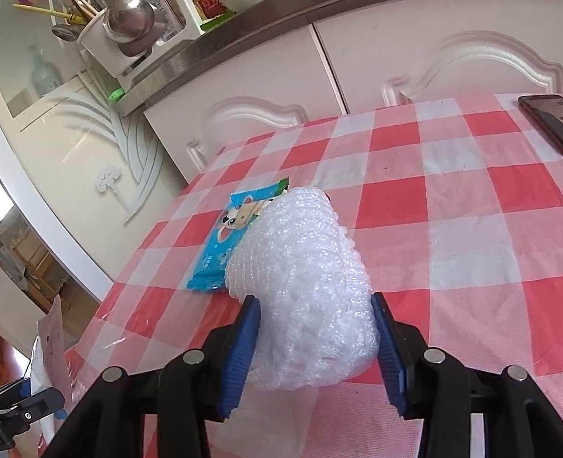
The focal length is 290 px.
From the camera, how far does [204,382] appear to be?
7.2 cm

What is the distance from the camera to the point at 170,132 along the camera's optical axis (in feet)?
1.817

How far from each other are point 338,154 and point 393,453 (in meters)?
0.285

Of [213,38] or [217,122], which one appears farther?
[217,122]

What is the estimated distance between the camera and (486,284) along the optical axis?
129mm

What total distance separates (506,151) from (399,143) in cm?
11.3

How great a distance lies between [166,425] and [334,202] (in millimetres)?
221

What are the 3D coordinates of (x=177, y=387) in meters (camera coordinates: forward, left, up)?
(0.063, 0.028, -0.041)

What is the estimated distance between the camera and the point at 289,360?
97 millimetres

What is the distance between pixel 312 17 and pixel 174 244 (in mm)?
345

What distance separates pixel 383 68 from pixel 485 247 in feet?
0.984

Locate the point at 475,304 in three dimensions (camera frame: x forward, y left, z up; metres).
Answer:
(0.125, -0.103, -0.041)

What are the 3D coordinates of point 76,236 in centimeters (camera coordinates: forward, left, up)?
(48.9, 43.3, -1.5)

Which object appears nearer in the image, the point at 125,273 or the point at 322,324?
the point at 322,324

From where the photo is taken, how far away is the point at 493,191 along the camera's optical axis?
0.557 ft

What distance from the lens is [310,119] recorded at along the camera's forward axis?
432 mm

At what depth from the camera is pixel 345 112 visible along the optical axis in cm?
40.4

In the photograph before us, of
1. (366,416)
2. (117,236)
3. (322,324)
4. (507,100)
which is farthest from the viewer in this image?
(117,236)

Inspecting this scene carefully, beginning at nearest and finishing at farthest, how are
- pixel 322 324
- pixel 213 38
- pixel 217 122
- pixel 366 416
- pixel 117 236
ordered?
pixel 322 324 < pixel 366 416 < pixel 213 38 < pixel 217 122 < pixel 117 236

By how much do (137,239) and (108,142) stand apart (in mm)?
237

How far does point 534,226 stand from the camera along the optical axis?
132 mm

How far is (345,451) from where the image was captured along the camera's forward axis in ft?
0.342

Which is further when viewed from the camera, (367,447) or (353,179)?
(353,179)
